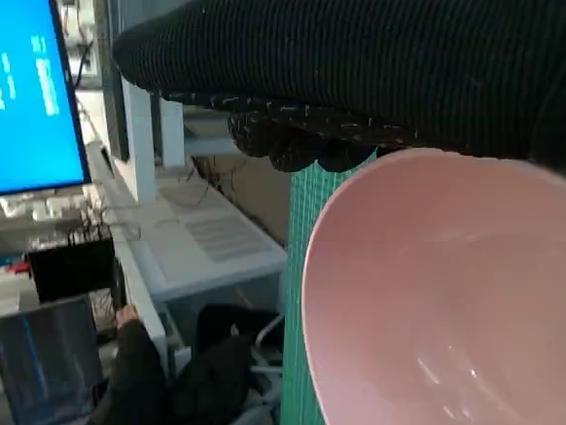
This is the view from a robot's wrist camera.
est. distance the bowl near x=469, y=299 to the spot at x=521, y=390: 3.4 cm
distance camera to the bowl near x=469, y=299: 14.8 cm
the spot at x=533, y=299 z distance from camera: 12.7 cm
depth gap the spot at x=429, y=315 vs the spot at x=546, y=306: 3.5 cm
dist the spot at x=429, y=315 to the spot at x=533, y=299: 4.1 cm
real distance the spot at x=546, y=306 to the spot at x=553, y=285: 0.8 cm
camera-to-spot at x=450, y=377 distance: 15.2 cm
